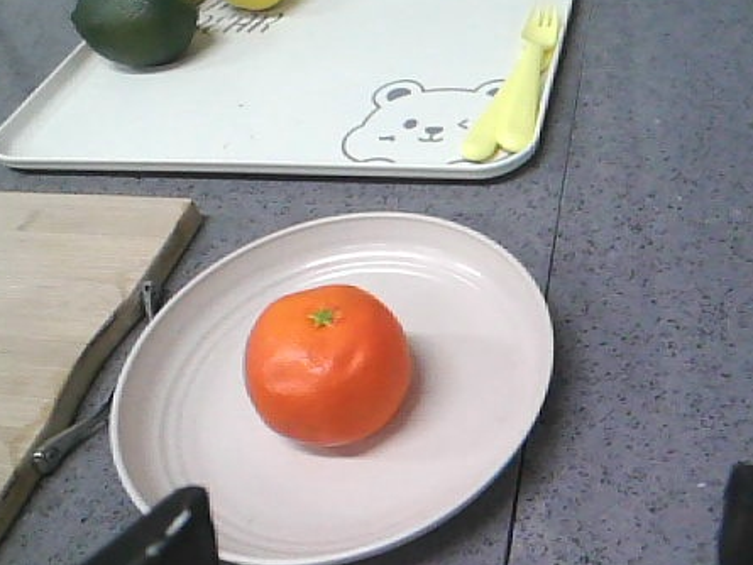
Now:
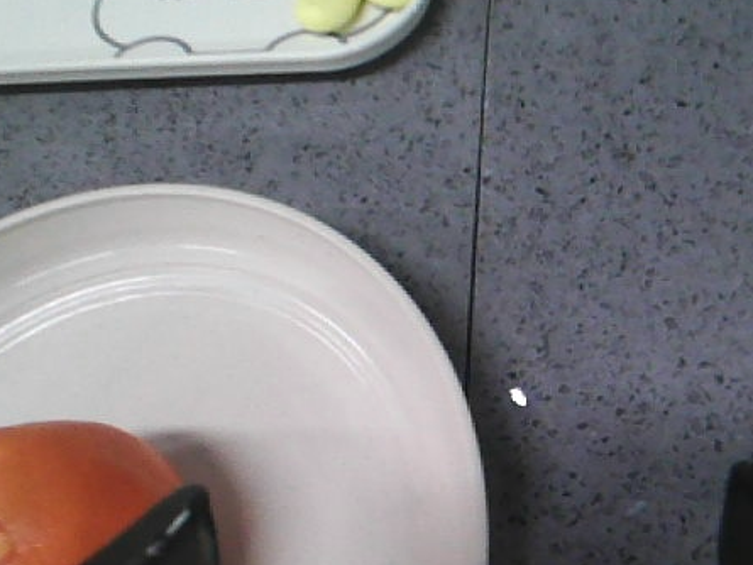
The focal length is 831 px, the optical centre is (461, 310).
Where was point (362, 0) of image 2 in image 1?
[498, 146]
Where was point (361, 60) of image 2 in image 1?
[495, 174]
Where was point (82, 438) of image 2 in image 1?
[365, 295]
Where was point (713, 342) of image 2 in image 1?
[675, 311]
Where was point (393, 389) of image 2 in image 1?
[506, 312]
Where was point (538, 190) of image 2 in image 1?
[588, 241]
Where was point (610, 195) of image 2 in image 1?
[627, 245]
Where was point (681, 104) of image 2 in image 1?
[670, 207]
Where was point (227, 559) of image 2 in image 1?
[410, 387]
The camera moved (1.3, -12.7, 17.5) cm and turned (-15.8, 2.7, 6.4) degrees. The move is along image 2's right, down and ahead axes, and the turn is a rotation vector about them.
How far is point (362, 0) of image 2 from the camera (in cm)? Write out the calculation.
Match in image 1: (498, 146)
Lens distortion: small
Corrected for the turn = (498, 146) rotated by (15.8, -2.7, -6.4) degrees = (426, -113)
Parallax in y = -113 - 0 = -113 px
Pixels from centre = -113 - 310 = -423 px
Depth = (focal length × move down - pixels from centre × move ahead) / parallax = (831 × (-12.7) - (-423) × 17.5) / (-113) = (-10553.7 - (-7402.5)) / (-113) = -3151.2 / (-113) = 27.9 cm
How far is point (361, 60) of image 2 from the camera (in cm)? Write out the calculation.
Match in image 1: (495, 174)
Lens distortion: small
Corrected for the turn = (495, 174) rotated by (15.8, -2.7, -6.4) degrees = (427, -80)
Parallax in y = -80 - 60 = -140 px
Pixels from centre = -80 - 310 = -390 px
Depth = (focal length × move down - pixels from centre × move ahead) / parallax = (831 × (-12.7) - (-390) × 17.5) / (-140) = (-10553.7 - (-6825)) / (-140) = -3728.7 / (-140) = 26.6 cm
